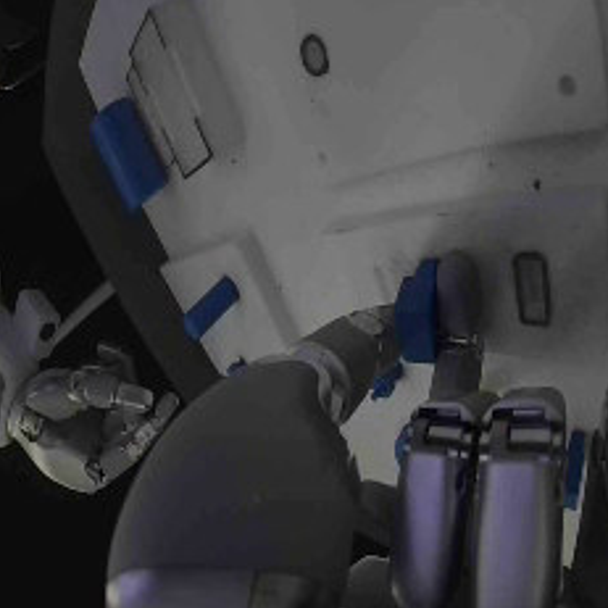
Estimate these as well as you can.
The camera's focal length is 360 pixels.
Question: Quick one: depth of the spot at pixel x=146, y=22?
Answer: 153 millimeters

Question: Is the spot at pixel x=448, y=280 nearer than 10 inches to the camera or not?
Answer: yes

